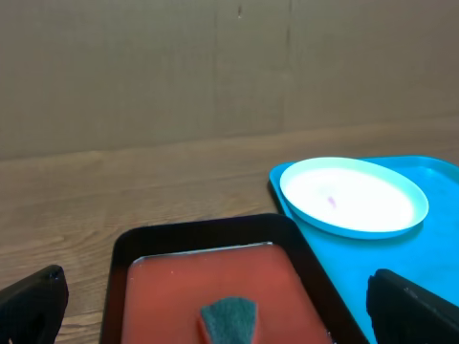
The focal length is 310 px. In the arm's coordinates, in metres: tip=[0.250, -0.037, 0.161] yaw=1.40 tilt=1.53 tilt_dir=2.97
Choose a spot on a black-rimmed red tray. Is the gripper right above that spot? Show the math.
Black-rimmed red tray: pixel (188, 272)
Spot straight below the gripper: below the picture
Error right in the picture: about -0.029 m
Error up in the picture: about 0.160 m
Picture right, in the arm's axes = (cos(yaw), sin(yaw)) = (cos(1.40), sin(1.40)) = (0.170, 0.985)
Picture up, in the arm's axes = (-sin(yaw), cos(yaw)) = (-0.985, 0.170)
Move = error right * picture right + error up * picture up = -0.029 * (0.170, 0.985) + 0.160 * (-0.985, 0.170) = (-0.163, -0.001) m
Goal = tip + move = (0.250, -0.037) + (-0.163, -0.001) = (0.087, -0.038) m
Length of the move = sqrt((-0.163)^2 + (-0.001)^2) = 0.163 m
Lined up (within 0.02 m)? 0.163 >= 0.02, so no
